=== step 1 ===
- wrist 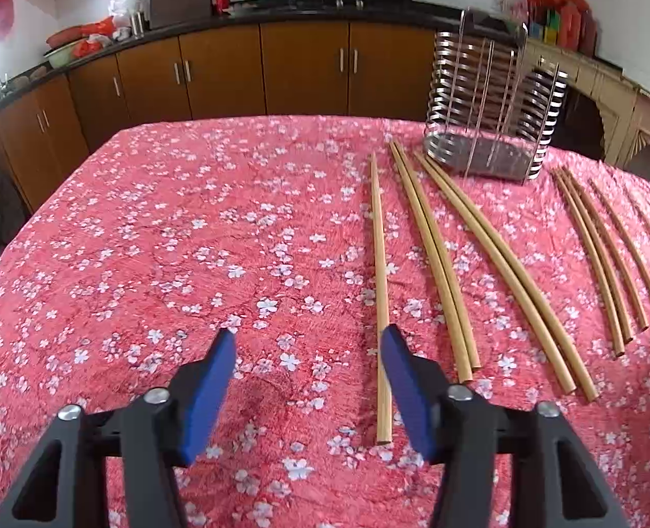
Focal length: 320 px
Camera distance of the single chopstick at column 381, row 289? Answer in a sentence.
It's roughly 18.1 cm from the lens.
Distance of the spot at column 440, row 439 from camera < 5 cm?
no
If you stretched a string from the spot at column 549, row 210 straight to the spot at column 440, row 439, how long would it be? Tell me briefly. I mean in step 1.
Close to 29.0 cm.
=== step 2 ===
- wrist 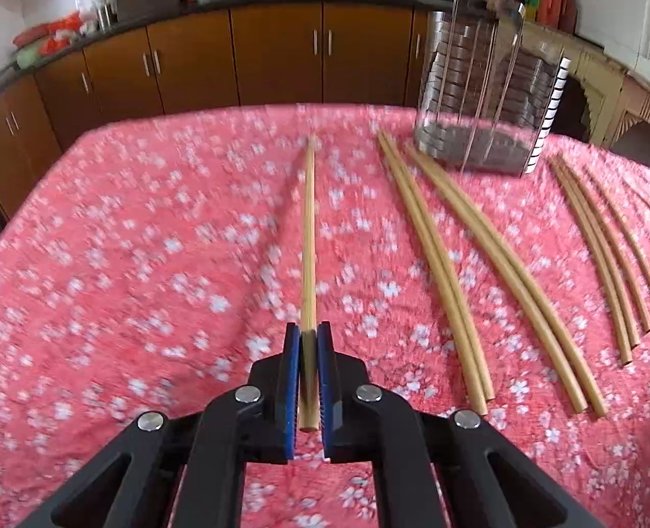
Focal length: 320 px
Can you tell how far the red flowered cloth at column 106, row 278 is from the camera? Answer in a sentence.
It's about 17.5 cm away.
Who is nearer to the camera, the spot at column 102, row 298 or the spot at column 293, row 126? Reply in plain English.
The spot at column 102, row 298, by the look of it.
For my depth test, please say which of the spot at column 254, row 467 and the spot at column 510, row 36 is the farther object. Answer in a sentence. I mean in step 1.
The farther one is the spot at column 510, row 36.
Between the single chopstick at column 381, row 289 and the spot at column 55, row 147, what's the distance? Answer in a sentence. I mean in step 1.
The distance is about 181.9 cm.
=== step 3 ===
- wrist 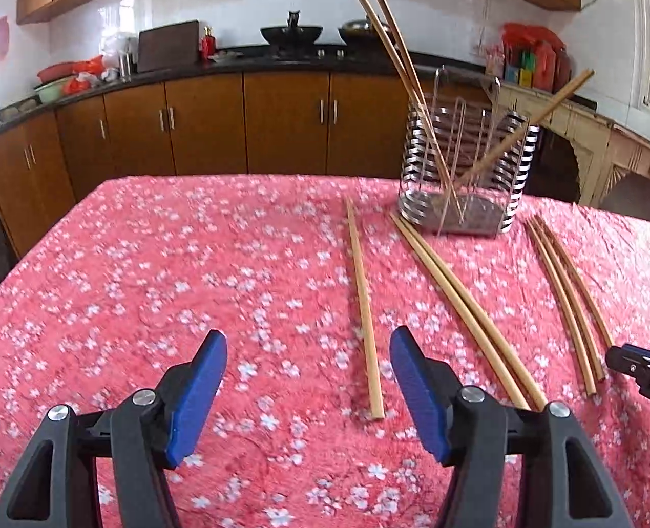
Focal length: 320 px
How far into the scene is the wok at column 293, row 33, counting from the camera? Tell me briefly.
Estimated at 116.8 cm.
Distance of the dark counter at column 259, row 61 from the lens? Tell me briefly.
Depth: 119.8 cm.
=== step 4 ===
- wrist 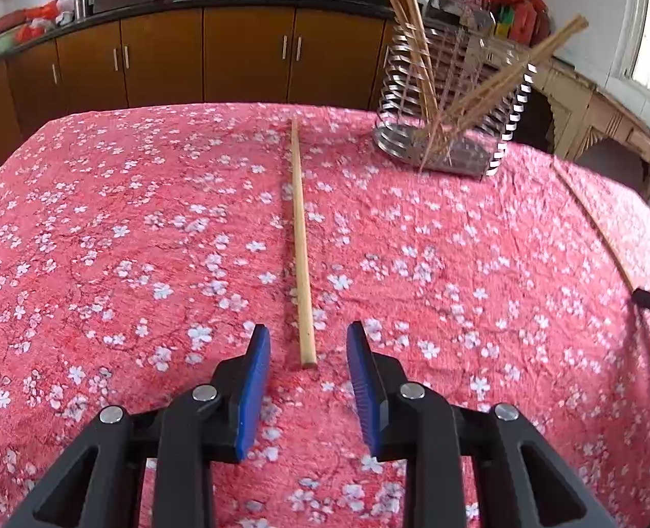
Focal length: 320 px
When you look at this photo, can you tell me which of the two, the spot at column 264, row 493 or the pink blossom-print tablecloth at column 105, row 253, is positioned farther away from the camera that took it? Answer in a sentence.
The pink blossom-print tablecloth at column 105, row 253 is more distant.
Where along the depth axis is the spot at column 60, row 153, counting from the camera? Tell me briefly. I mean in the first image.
Maybe 116.9 cm.
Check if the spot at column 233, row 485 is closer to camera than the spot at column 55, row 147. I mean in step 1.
yes
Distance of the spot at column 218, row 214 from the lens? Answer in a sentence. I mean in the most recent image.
The depth is 19.7 cm.
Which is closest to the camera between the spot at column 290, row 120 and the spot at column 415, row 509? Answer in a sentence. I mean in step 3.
I'd say the spot at column 415, row 509.
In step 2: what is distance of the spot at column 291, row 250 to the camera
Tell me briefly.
Looks like 19.7 cm.
